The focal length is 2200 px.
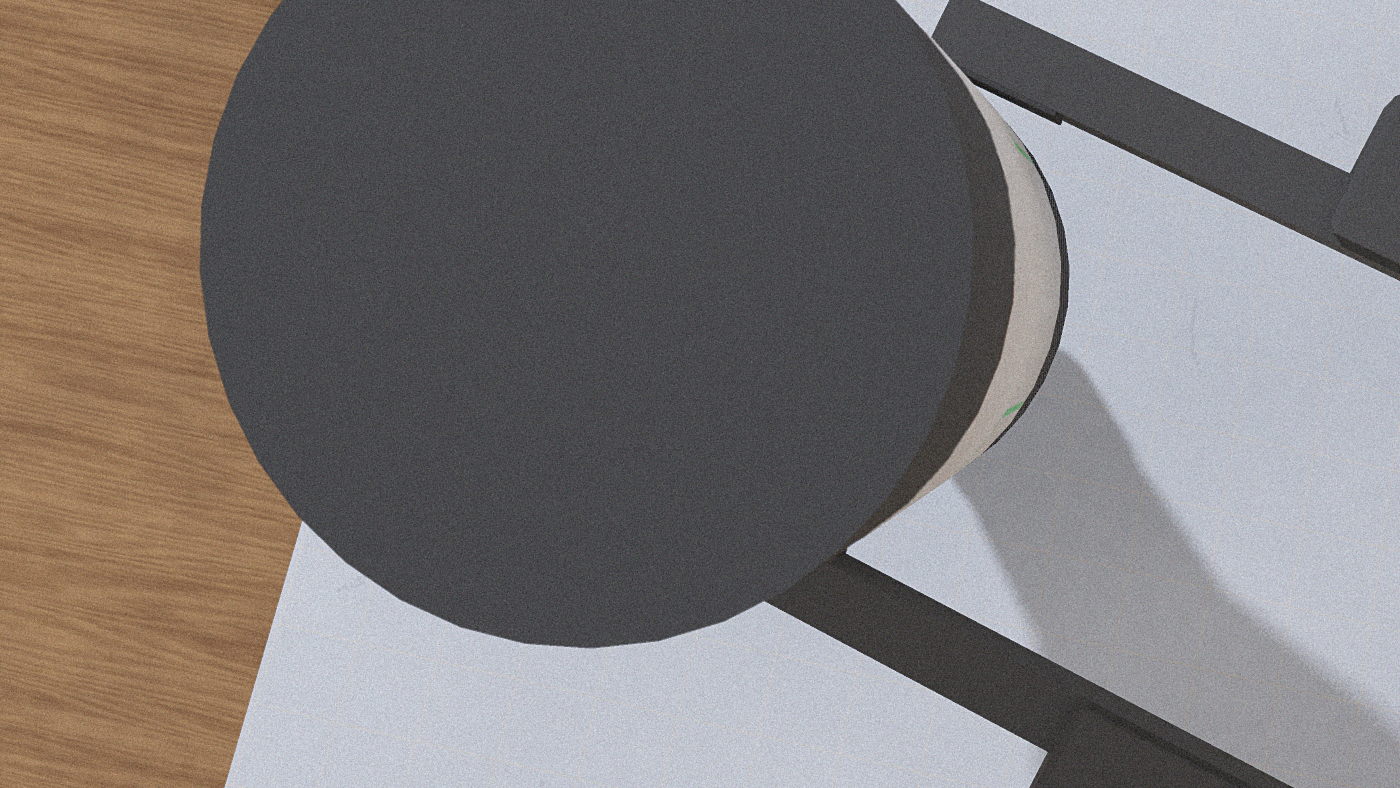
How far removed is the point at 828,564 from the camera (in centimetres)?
27.2

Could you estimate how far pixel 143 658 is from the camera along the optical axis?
1.217m

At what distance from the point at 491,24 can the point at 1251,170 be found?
0.407 feet

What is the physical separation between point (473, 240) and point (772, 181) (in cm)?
2.3

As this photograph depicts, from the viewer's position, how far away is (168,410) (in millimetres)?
1258

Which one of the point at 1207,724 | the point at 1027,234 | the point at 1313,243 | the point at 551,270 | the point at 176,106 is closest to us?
the point at 551,270

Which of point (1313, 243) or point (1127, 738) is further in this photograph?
point (1313, 243)

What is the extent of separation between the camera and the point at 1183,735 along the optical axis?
27.2 cm

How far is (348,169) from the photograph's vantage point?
0.168m

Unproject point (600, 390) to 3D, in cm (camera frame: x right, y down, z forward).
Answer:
(-0.7, 0.0, 16.4)

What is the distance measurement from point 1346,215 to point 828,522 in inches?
4.67

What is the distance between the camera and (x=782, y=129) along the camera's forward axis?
16.1 cm

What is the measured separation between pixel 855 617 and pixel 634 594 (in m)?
0.110

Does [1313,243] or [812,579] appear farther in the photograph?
[1313,243]

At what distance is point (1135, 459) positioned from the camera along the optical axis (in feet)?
1.332

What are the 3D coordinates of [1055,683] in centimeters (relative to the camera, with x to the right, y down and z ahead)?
(4.3, 3.5, 26.6)

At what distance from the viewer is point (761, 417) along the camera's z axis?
0.530ft

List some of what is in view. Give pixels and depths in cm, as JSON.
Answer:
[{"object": "bottle", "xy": [617, 294], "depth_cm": 16.4}]
